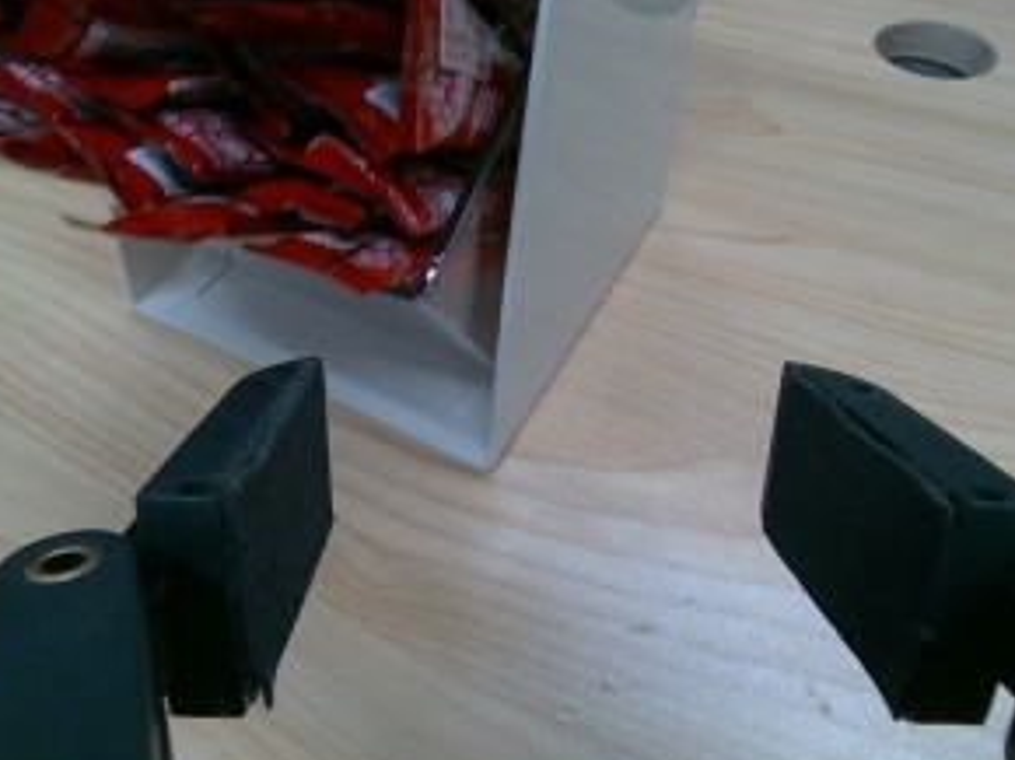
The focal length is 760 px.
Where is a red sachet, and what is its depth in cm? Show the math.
Position in the image: (411, 187)
Edges: (312, 144), (450, 213)
Apparent size = √((450 - 312)² + (213 - 144)²) = 154 px
True size ≈ 2.7 cm
Depth = focal length × true size / apparent size = 760 × 2.7 / 154 = 13.3 cm
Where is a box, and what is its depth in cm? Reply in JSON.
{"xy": [442, 362], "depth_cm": 23.1}
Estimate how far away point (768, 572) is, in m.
0.19
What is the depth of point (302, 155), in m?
0.14
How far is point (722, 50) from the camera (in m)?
0.34
